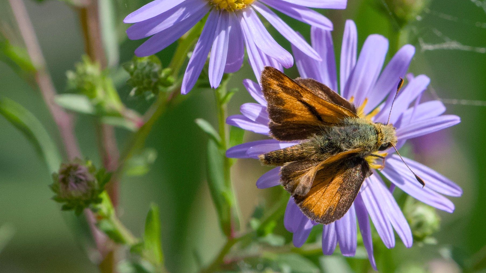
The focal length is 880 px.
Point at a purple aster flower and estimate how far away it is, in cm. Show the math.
Position in the image: (375, 106)
Endpoints: (347, 22), (375, 265)
Size in pixels = sqrt((375 - 347)^2 + (265 - 22)^2) = 245 px
Real size ≈ 2.7 cm
Depth = focal length * real size / size in pixels = 880 * 2.7 / 245 = 9.7 cm
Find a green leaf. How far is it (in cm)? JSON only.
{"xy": [107, 17], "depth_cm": 12.1}
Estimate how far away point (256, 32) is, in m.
0.091
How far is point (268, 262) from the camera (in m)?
0.100
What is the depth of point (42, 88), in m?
0.115
